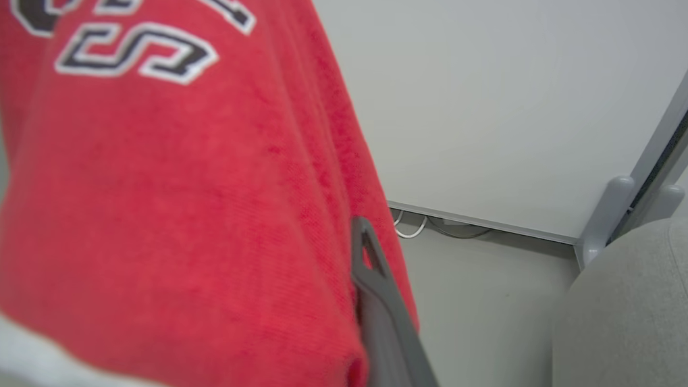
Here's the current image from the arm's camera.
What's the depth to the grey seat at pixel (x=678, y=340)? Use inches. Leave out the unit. 9.4
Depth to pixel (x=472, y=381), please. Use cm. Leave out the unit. 51.1
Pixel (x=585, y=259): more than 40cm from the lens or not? yes
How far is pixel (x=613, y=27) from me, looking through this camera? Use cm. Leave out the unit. 45.0
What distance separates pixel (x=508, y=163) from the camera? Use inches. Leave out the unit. 24.3
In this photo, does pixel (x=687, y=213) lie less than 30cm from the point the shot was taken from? no
